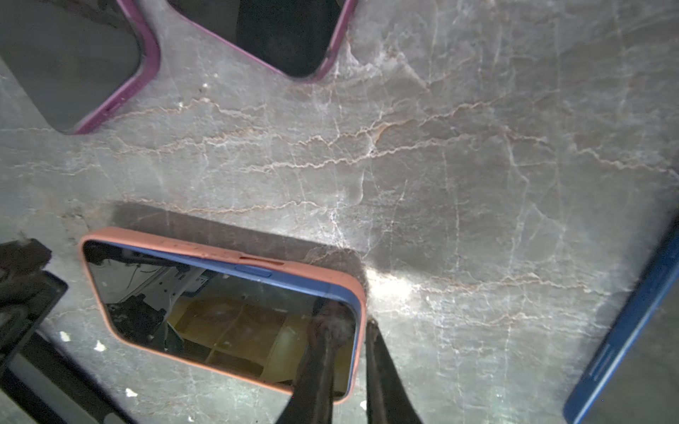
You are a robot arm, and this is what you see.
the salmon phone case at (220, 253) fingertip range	2.8in.
